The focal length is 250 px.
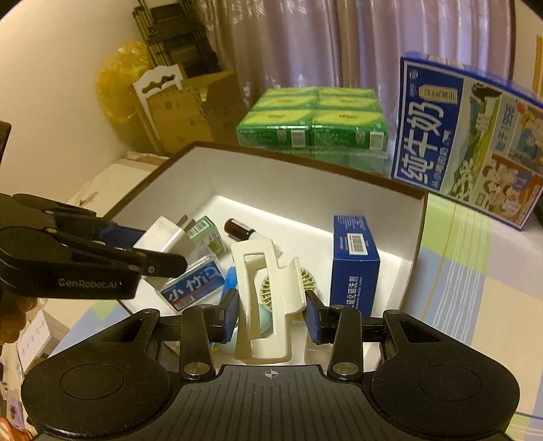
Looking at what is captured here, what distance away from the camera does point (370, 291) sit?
0.200 meters

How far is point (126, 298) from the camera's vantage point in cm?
12.4

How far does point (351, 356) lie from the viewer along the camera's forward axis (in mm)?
63

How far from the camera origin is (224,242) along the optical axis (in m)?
0.381

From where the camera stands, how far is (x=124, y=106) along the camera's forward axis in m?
1.108

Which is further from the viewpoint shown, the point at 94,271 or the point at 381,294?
the point at 381,294

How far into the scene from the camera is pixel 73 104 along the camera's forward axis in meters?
0.966

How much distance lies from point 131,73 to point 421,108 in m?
1.369

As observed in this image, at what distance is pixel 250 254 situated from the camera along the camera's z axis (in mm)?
161

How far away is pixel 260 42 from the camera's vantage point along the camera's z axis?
123.9cm

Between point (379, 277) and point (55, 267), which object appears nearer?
point (55, 267)

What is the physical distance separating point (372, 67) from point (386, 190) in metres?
1.186

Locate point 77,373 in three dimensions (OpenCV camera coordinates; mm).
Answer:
(-50, 36, 43)

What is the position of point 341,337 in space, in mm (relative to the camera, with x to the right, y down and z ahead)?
(22, 33, 74)

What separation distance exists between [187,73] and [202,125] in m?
0.763

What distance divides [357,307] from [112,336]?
19.3cm

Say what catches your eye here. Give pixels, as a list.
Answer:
- cream hair clip [261, 298]

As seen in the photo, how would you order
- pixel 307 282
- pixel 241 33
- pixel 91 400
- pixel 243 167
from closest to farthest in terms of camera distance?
pixel 91 400, pixel 307 282, pixel 243 167, pixel 241 33
